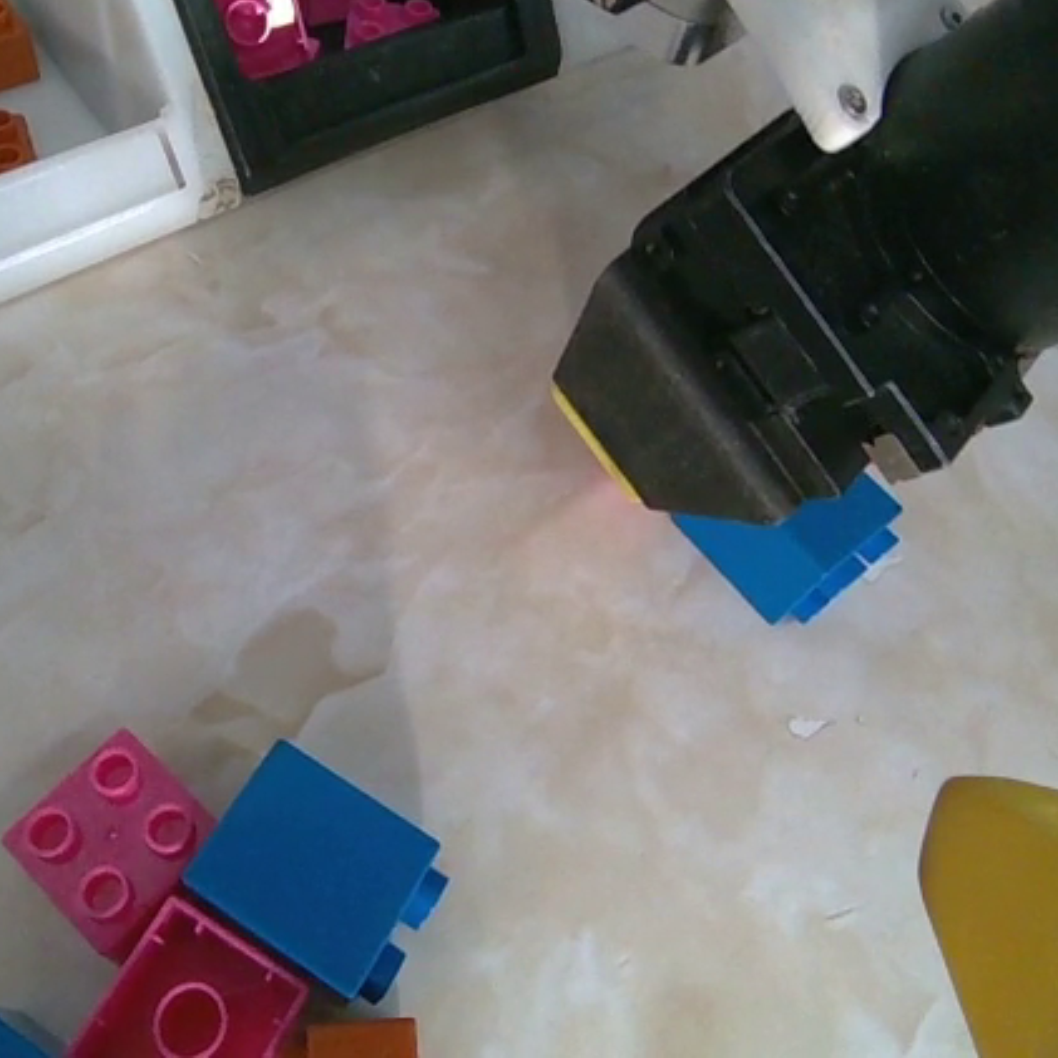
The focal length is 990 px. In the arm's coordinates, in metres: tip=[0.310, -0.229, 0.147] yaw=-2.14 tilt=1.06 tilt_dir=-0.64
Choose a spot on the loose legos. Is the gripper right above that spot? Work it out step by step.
Loose legos: at (224, 908)
Spot straight below the gripper: (357, 970)
Gap right in the image ≈ -0.025 m
Gap up in the image ≈ 0.009 m
Image right, in the arm's axes = (cos(yaw), sin(yaw)) = (cos(-2.14), sin(-2.14)) = (-0.539, -0.842)
Image up, in the arm's axes = (-sin(yaw), cos(yaw)) = (0.842, -0.539)
Move = gap right * image right + gap up * image up = -0.025 * (-0.539, -0.842) + 0.009 * (0.842, -0.539) = (0.021, 0.016) m
New position = tip + move = (0.310, -0.229) + (0.021, 0.016) = (0.331, -0.213) m
Length of the move = sqrt(0.021^2 + 0.016^2) = 0.026 m
Lined up (within 0.02 m)? 0.026 >= 0.02, so no
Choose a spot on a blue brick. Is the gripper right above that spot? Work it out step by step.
Blue brick: at (800, 551)
Spot straight below the gripper: (357, 970)
Gap right in the image ≈ 0.100 m
Gap up in the image ≈ 0.090 m
Image right, in the arm's axes = (cos(yaw), sin(yaw)) = (cos(-2.14), sin(-2.14)) = (-0.539, -0.842)
Image up, in the arm's axes = (-sin(yaw), cos(yaw)) = (0.842, -0.539)
Move = gap right * image right + gap up * image up = 0.100 * (-0.539, -0.842) + 0.090 * (0.842, -0.539) = (0.022, -0.133) m
New position = tip + move = (0.310, -0.229) + (0.022, -0.133) = (0.332, -0.362) m
Length of the move = sqrt(0.022^2 + (-0.133)^2) = 0.135 m
Lined up (within 0.02 m)? 0.135 >= 0.02, so no
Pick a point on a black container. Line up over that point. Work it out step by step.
Black container: at (390, 66)
Spot straight below the gripper: (357, 970)
Gap right in the image ≈ -0.003 m
Gap up in the image ≈ 0.242 m
Image right, in the arm's axes = (cos(yaw), sin(yaw)) = (cos(-2.14), sin(-2.14)) = (-0.539, -0.842)
Image up, in the arm's axes = (-sin(yaw), cos(yaw)) = (0.842, -0.539)
Move = gap right * image right + gap up * image up = -0.003 * (-0.539, -0.842) + 0.242 * (0.842, -0.539) = (0.205, -0.128) m
New position = tip + move = (0.310, -0.229) + (0.205, -0.128) = (0.515, -0.357) m
Length of the move = sqrt(0.205^2 + (-0.128)^2) = 0.242 m
Lined up before moving (within 0.02 m)? 0.242 >= 0.02, so no
